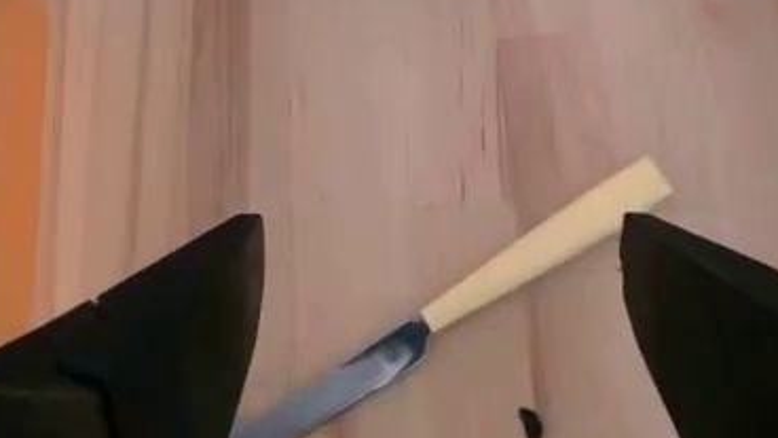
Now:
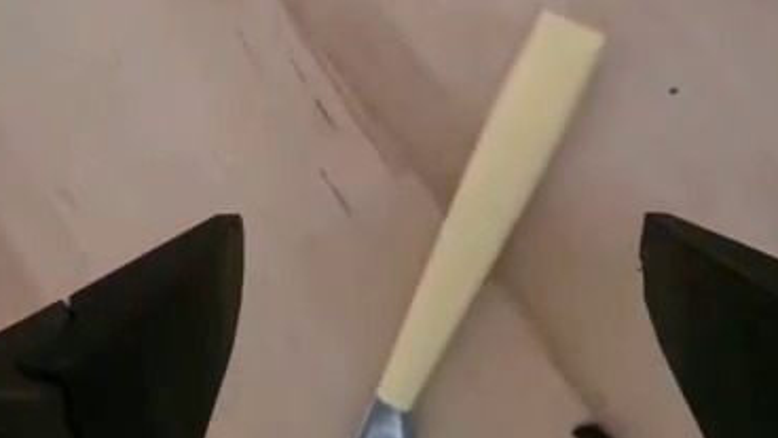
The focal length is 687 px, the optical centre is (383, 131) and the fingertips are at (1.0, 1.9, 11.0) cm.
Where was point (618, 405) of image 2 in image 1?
[555, 409]
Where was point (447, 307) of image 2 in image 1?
[491, 286]
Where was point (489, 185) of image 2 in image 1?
[554, 236]
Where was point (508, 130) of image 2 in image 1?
[583, 211]
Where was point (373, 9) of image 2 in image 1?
[545, 100]
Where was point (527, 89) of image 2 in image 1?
[611, 193]
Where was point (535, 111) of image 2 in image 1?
[608, 207]
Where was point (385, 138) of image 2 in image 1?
[509, 175]
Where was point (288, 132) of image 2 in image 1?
[455, 137]
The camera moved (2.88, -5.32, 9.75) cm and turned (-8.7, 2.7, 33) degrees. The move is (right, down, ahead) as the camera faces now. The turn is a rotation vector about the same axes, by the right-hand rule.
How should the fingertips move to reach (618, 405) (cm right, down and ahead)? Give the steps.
Same point in image 1: (555, 409)
Lens distortion: small
With the camera's turn undone = (555, 409) rotated by (8.7, -2.7, -33) degrees = (606, 176)
Disparity in y = 176 − 405 = -229 px
Pixels from centre = 176 − 131 = 45 px
Depth = (focal length × move down − pixels from centre × move ahead) / disparity = (687 × (-5.32) − 45 × 9.75) / (-229) = (-3654.84 − 438.75) / (-229) = -4093.59 / (-229) = 17.9 cm
Right of the camera = (x − centre x) × depth / focal length = (618 − 383) × 17.9 / 687 = 6.1 cm
Down from the camera = (y − centre y) × depth / focal length = (405 − 131) × 17.9 / 687 = 7.1 cm
From the fingertips = (right, down, depth) − fingertips = (6.1, 7.1, 17.9) − (1.0, 1.9, 11.0) = (5.1, 5.2, 6.9) cm
Between the fingers? no
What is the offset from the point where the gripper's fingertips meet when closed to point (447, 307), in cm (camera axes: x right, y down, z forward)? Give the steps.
Same point in image 1: (491, 286)
Lens distortion: small
With the camera's turn undone = (491, 286) rotated by (8.7, -2.7, -33) degrees = (495, 112)
Disparity in y = 112 − 307 = -195 px
Pixels from centre = 112 − 131 = -19 px
Depth = (focal length × move down − pixels from centre × move ahead) / disparity = (687 × (-5.32) − (-19) × 9.75) / (-195) = (-3654.84 − (-185.25)) / (-195) = -3469.59 / (-195) = 17.8 cm
Right of the camera = (x − centre x) × depth / focal length = (447 − 383) × 17.8 / 687 = 1.7 cm
Down from the camera = (y − centre y) × depth / focal length = (307 − 131) × 17.8 / 687 = 4.6 cm
From the fingertips = (right, down, depth) − fingertips = (1.7, 4.6, 17.8) − (1.0, 1.9, 11.0) = (0.7, 2.7, 6.8) cm
Between the fingers? no
